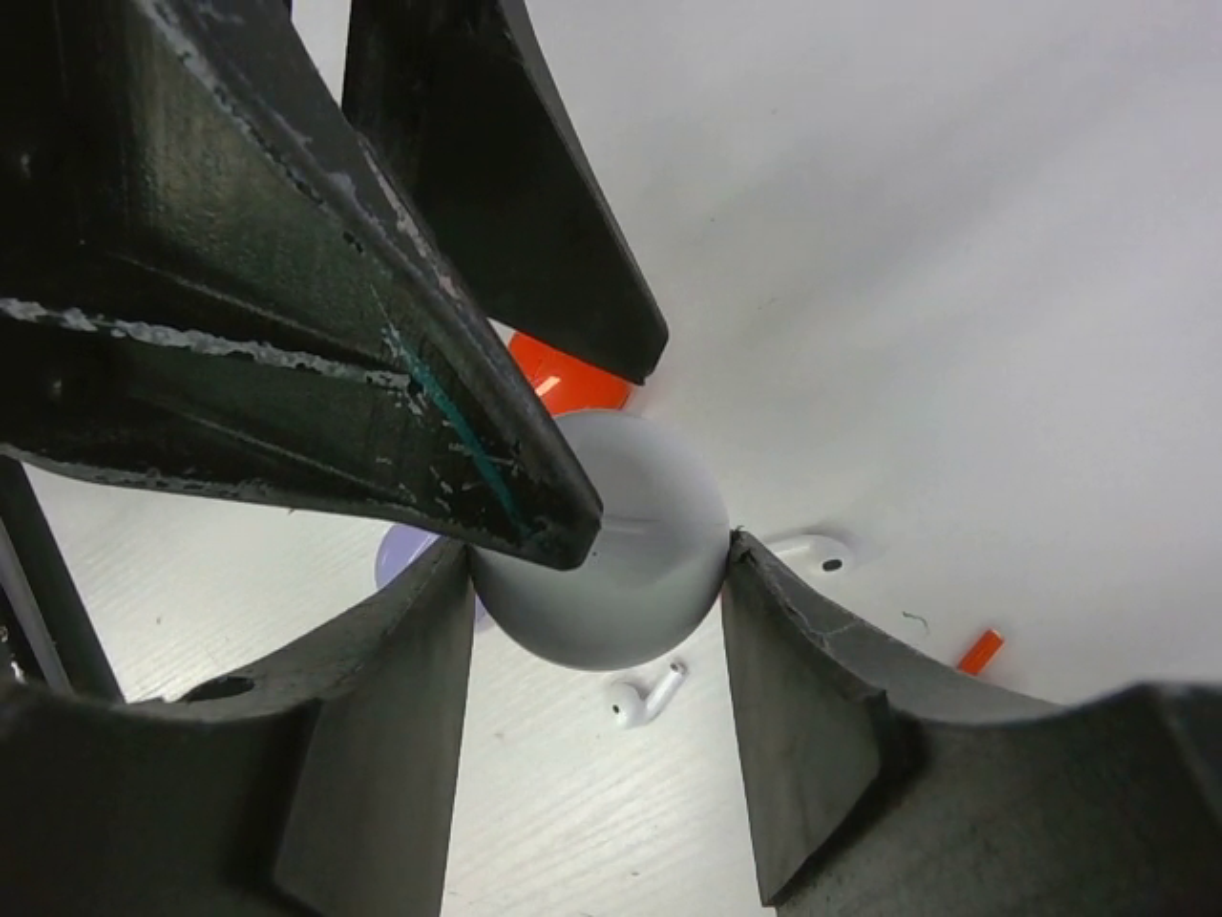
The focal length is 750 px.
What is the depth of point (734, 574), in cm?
13.0
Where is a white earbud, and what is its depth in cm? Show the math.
Pixel: (631, 707)
Edges: (611, 710), (679, 685)
Size in pixels = √((679 − 611)² + (710 − 685)²) = 72 px
True size ≈ 2.6 cm
Distance = focal length × true size / size in pixels = 750 × 2.6 / 72 = 27.1 cm
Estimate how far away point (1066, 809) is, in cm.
4.3
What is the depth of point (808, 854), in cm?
8.3
